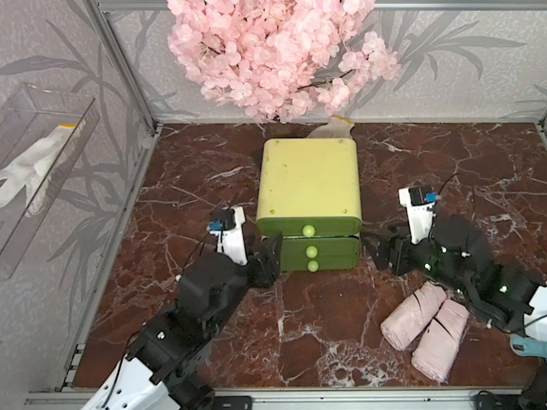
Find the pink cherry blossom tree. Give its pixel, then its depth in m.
(269, 29), 0.748 m
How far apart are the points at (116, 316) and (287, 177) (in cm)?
47.5
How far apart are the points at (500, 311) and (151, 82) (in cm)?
102.9
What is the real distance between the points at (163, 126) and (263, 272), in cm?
75.4
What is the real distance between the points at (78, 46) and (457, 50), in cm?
91.9
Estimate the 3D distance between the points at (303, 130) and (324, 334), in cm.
57.8
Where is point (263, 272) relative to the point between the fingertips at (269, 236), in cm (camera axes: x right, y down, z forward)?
0.5, 3.8, -10.3
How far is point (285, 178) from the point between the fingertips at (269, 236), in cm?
12.3
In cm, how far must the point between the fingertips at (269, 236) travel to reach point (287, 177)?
12.5
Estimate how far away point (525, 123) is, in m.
1.25
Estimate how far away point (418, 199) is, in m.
0.66
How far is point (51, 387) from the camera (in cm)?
82.7
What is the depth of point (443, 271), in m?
0.63
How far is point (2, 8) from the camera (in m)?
0.72
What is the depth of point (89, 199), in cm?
97.6
